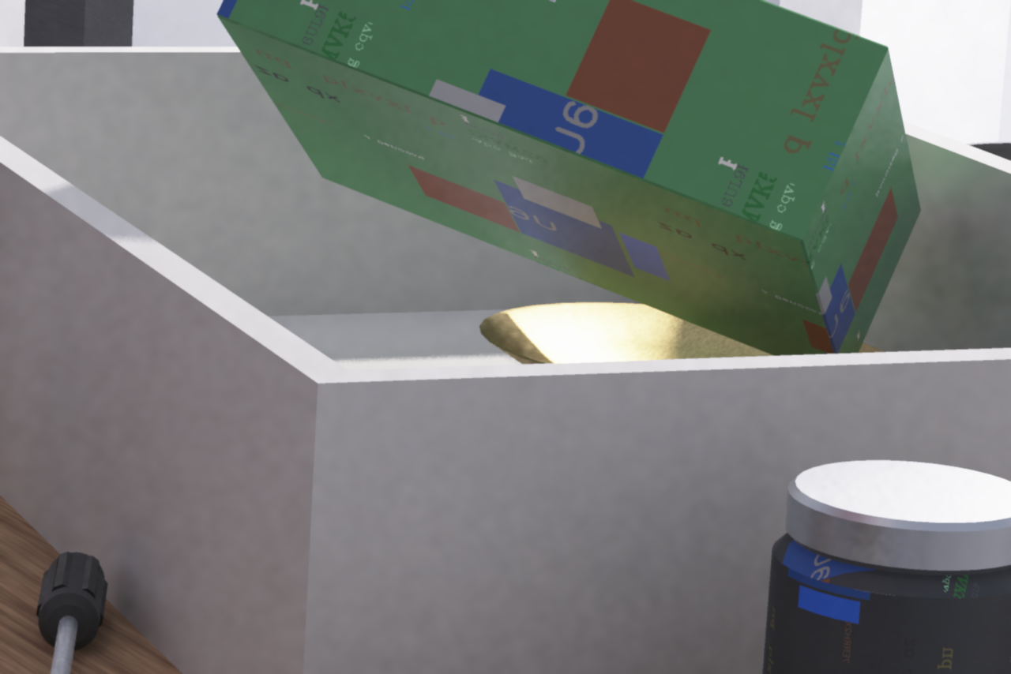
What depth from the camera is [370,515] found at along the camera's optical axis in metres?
1.16

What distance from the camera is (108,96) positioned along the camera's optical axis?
5.627 feet

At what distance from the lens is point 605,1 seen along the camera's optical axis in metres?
1.44

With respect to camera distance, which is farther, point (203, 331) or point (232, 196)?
point (232, 196)

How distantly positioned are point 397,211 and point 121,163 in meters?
0.13

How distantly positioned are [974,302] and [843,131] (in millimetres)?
186

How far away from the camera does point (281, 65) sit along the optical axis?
1492 millimetres

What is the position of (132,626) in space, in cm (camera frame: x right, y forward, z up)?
(-12.1, 131.1, -9.4)

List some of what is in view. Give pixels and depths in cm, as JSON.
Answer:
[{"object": "screwdriver", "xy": [71, 606], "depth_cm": 127.2}]

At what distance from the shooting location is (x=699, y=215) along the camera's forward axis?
1.43m

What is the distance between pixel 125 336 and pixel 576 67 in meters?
0.22

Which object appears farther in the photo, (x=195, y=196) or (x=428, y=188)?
(x=195, y=196)

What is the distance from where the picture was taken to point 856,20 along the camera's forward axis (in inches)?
150.45

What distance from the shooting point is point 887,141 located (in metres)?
1.48

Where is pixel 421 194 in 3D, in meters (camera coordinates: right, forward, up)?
(-0.033, 1.594, 0.056)

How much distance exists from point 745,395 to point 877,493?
83 mm

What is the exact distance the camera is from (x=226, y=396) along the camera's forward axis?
3.991ft

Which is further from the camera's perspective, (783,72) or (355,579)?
(783,72)
